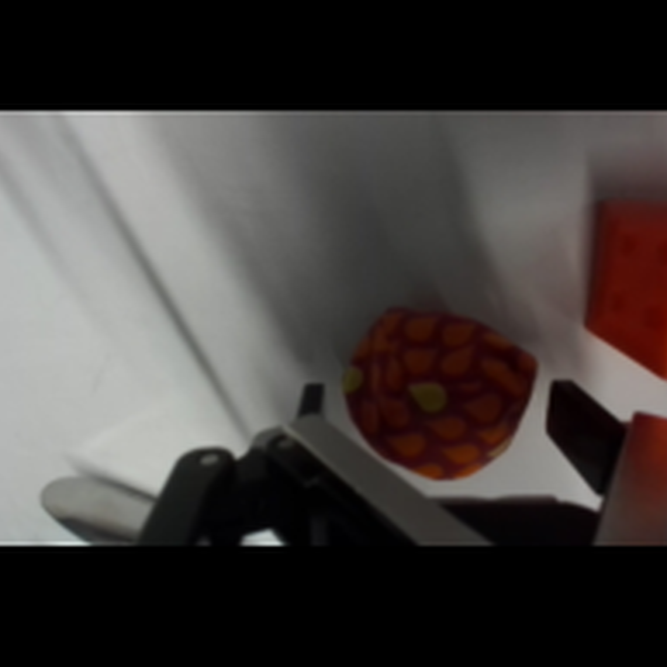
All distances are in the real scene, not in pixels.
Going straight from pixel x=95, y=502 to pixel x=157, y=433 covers 4.5 cm.
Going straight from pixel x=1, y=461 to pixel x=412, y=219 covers 23.1 cm.
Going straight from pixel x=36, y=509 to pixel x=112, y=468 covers 5.1 cm.
